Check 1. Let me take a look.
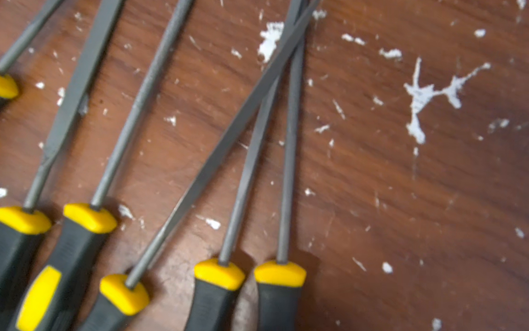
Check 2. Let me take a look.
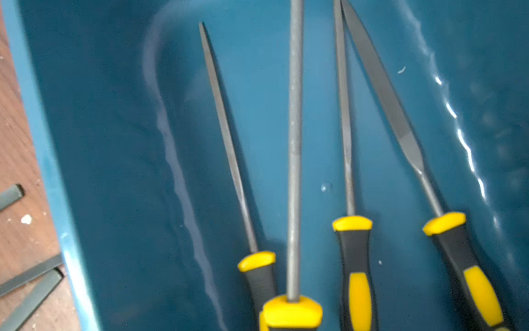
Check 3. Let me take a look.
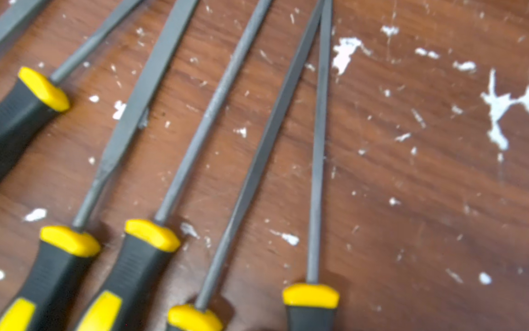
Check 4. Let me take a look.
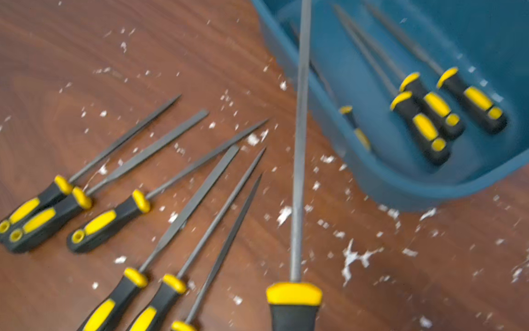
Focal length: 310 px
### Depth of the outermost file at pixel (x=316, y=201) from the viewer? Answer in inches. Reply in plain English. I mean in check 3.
The z-distance from the camera to the outermost file at pixel (x=316, y=201) is 4.2 in.

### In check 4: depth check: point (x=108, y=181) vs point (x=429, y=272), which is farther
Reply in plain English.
Between point (x=108, y=181) and point (x=429, y=272), the more distant from the lens is point (x=108, y=181).

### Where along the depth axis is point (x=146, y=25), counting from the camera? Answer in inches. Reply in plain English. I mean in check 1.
Looking through the camera, point (x=146, y=25) is about 5.2 in away.

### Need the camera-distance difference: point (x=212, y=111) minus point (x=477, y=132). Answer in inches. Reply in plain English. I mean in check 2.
From the viewpoint, point (x=212, y=111) is farther than point (x=477, y=132) by approximately 1.0 in.

